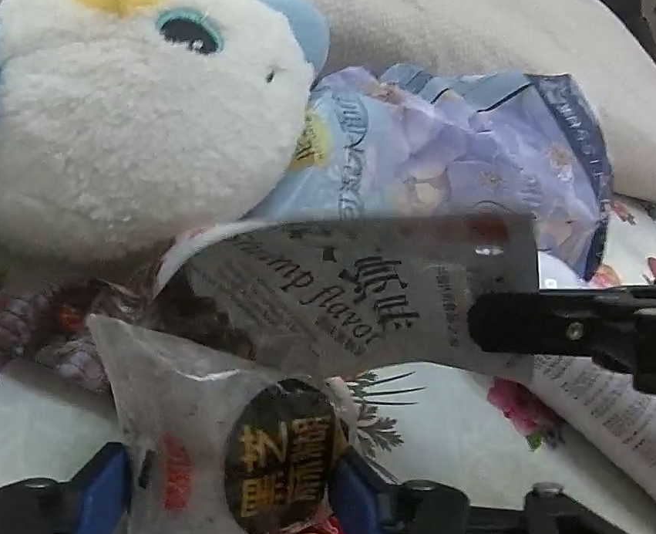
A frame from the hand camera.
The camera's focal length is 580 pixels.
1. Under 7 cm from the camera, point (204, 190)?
no
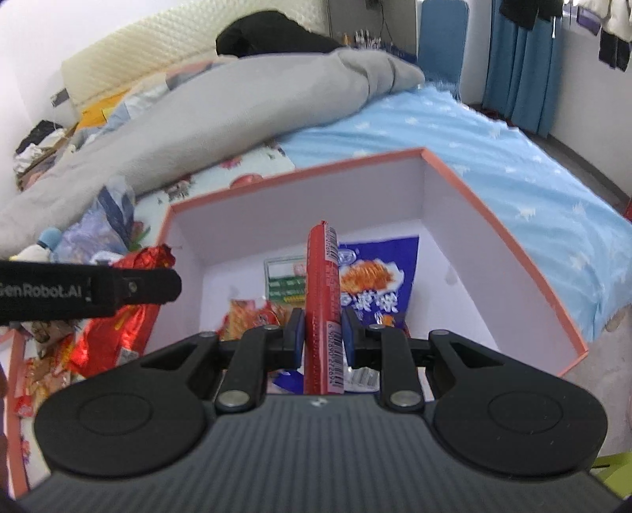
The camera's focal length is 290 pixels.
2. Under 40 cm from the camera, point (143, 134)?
no
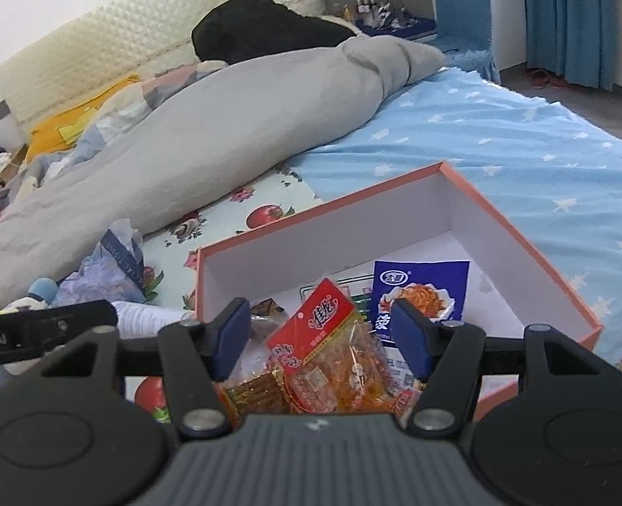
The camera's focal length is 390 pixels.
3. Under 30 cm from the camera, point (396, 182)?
no
